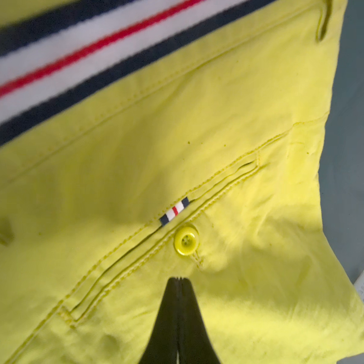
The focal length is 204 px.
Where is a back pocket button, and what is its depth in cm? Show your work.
Location: (186, 241)
Opposite edges: (185, 224), (186, 255)
Size in pixels = sqrt((186 - 185)^2 + (255 - 224)^2) = 31 px
Physical size: about 1.6 cm
Depth = focal length * physical size / size in pixels = 204 * 1.6 / 31 = 10.5 cm
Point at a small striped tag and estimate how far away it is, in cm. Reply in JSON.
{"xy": [174, 211], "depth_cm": 10.5}
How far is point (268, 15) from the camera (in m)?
0.093
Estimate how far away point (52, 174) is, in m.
0.073
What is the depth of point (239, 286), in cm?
13.1
